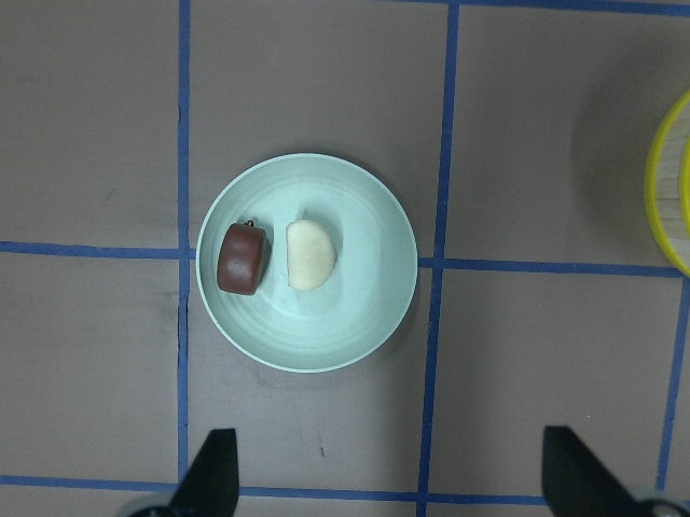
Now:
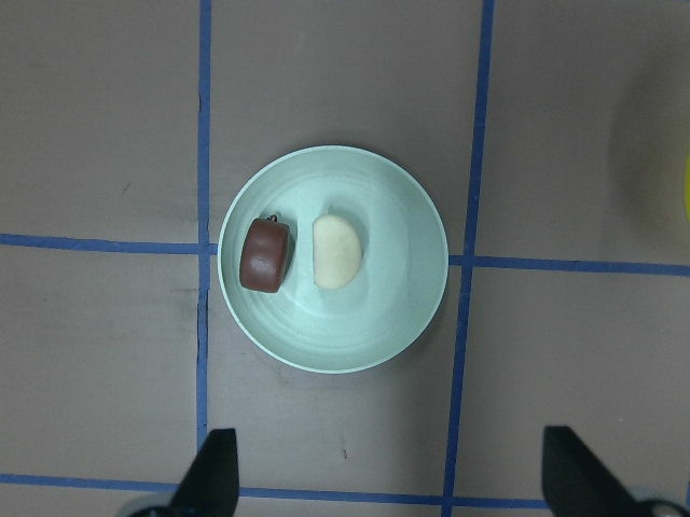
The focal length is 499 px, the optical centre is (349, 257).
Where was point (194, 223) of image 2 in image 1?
[174, 229]
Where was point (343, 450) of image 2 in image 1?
[320, 448]
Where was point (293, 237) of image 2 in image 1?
[270, 241]
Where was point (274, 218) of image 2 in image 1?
[250, 223]
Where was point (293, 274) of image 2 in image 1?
[270, 277]
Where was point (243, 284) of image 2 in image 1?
[220, 287]
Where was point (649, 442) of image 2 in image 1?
[617, 437]
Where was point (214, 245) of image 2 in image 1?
[193, 249]
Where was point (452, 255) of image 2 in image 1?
[422, 258]
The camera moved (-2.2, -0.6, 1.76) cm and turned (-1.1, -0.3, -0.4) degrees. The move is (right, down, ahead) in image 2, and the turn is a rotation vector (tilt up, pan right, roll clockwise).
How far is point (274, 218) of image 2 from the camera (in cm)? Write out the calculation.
In image 1: (250, 223)
Lens distortion: small
With the camera's turn undone = (250, 223) rotated by (1.1, 0.3, 0.4) degrees = (253, 213)
Shift in x = 253 - 274 = -21 px
Pixels from centre = 253 - 349 = -96 px
Depth = (focal length * move right - pixels from centre * move ahead) / shift = (499 * (-2.2) - (-96) * 1.76) / (-21) = (-1097.8 - (-168.96)) / (-21) = -928.84 / (-21) = 44.2 cm
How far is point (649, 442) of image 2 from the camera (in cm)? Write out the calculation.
In image 1: (617, 437)
Lens distortion: small
With the camera's turn undone = (617, 437) rotated by (1.1, 0.3, 0.4) degrees = (617, 429)
Shift in x = 617 - 649 = -32 px
Pixels from centre = 617 - 349 = 268 px
Depth = (focal length * move right - pixels from centre * move ahead) / shift = (499 * (-2.2) - 268 * 1.76) / (-32) = (-1097.8 - 471.68) / (-32) = -1569.48 / (-32) = 49.0 cm
